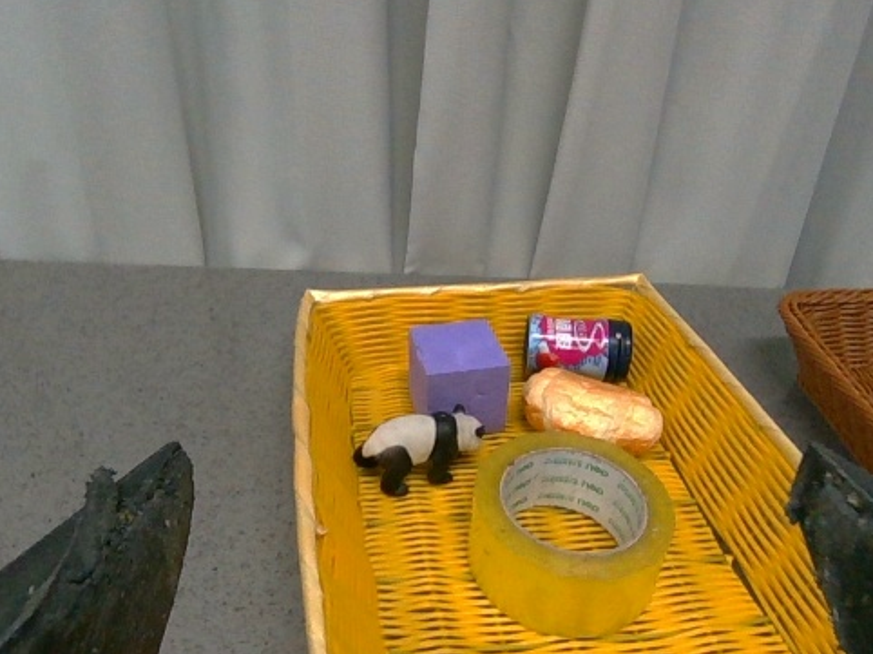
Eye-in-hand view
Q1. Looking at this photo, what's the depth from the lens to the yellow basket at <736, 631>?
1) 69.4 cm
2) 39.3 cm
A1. 2) 39.3 cm

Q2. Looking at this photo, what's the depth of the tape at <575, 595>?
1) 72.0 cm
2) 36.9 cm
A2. 2) 36.9 cm

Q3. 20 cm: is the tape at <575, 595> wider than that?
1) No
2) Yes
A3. 1) No

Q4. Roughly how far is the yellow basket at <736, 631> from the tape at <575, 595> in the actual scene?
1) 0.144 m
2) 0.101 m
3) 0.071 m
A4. 2) 0.101 m

